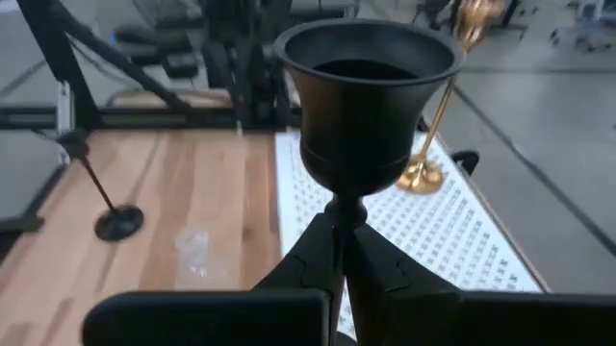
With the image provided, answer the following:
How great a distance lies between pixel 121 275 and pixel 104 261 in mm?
38

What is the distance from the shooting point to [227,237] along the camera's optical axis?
48.5 centimetres

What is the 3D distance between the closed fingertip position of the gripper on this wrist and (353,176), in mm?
34

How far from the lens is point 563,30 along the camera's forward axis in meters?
4.147

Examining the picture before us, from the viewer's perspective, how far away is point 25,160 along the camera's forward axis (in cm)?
57.6

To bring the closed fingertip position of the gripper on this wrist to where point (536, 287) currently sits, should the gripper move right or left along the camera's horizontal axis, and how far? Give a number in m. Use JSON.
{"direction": "right", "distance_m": 0.192}

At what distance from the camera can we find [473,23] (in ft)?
0.869

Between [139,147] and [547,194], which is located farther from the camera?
[547,194]

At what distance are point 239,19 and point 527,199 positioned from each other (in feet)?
6.602

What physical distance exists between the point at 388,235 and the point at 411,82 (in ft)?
0.869

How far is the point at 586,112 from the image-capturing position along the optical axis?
8.790ft

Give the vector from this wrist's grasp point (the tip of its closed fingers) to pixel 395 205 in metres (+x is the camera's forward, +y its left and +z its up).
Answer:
(0.235, -0.083, -0.013)

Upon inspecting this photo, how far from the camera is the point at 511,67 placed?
333.0 centimetres

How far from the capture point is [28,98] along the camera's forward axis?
2.211 meters

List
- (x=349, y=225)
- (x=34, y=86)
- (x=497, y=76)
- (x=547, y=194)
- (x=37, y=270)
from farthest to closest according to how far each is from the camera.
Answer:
(x=497, y=76)
(x=34, y=86)
(x=547, y=194)
(x=37, y=270)
(x=349, y=225)

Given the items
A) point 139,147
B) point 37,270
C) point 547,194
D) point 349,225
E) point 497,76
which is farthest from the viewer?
point 497,76

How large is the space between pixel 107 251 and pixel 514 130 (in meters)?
2.725

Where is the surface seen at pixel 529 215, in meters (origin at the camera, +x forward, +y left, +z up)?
(1.728, -1.223, -0.220)

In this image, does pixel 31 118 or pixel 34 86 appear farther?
pixel 34 86

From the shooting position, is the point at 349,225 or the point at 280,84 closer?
the point at 349,225

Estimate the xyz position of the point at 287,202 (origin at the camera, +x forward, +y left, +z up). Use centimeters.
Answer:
(33.5, 2.4, -2.8)

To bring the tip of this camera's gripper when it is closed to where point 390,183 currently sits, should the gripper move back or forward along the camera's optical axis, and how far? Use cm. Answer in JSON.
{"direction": "back", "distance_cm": 2.3}

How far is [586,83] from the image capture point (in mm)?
3156

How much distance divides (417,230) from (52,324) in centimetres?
43.9

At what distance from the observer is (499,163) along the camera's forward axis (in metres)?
2.065

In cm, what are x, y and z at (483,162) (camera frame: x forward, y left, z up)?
(206.4, -115.0, 8.8)

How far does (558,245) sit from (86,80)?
6.696ft
